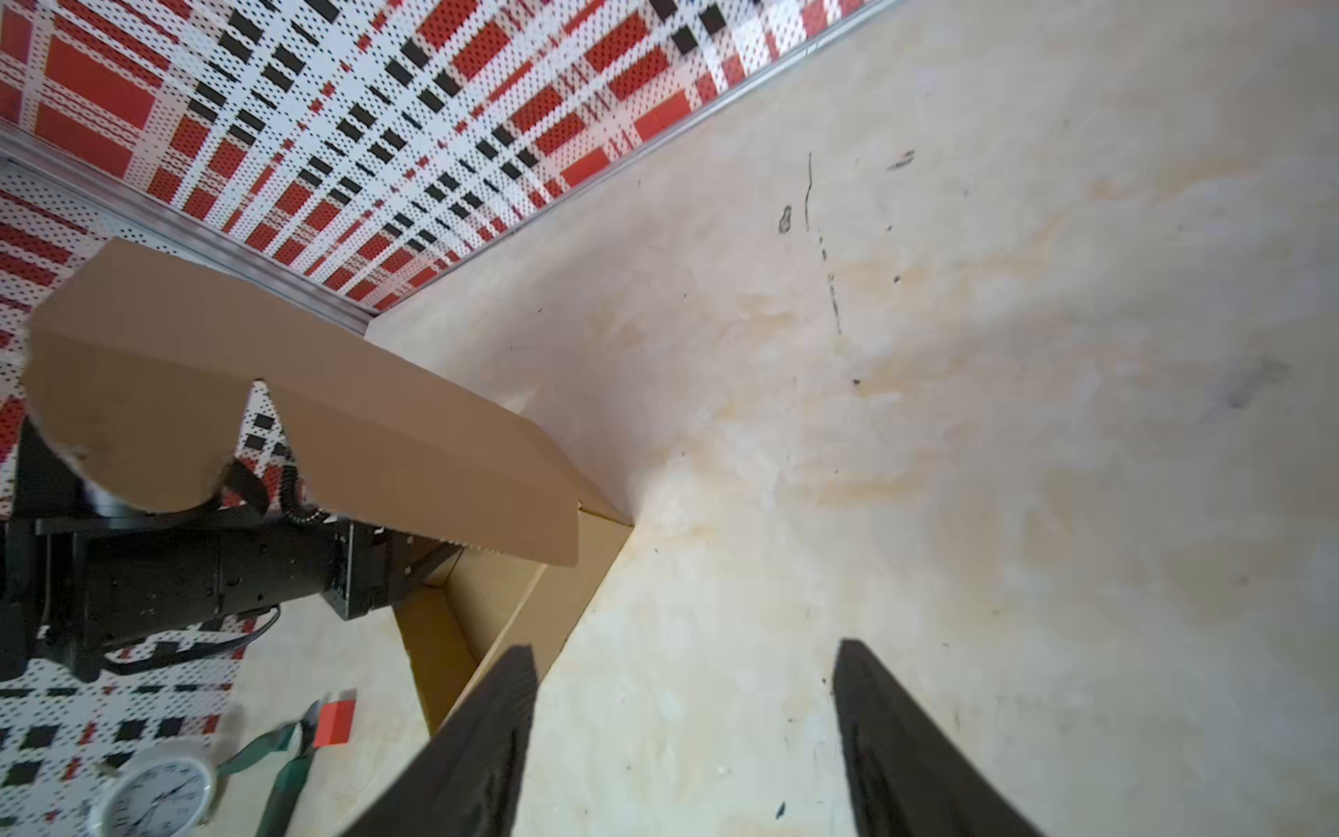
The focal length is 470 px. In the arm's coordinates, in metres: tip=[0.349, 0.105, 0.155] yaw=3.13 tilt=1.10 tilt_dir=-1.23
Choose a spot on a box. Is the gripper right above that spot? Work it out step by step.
Box: at (155, 338)
Going straight down, the gripper lands at: (866, 685)
Error right in the picture ≈ -0.143 m
Error up in the picture ≈ 0.090 m
Picture right, in the arm's axes = (cos(yaw), sin(yaw)) = (cos(3.13), sin(3.13)) = (-1.000, 0.012)
Picture up, in the arm's axes = (-sin(yaw), cos(yaw)) = (-0.012, -1.000)
Move = error right × picture right + error up × picture up = -0.143 × (-1.000, 0.012) + 0.090 × (-0.012, -1.000) = (0.142, -0.092) m
Goal = tip + move = (0.349, 0.105) + (0.142, -0.092) = (0.491, 0.013) m
Distance to move = √(0.142² + (-0.092)²) = 0.169 m
Lined up (within 0.02 m)? 0.169 ≥ 0.02, so no
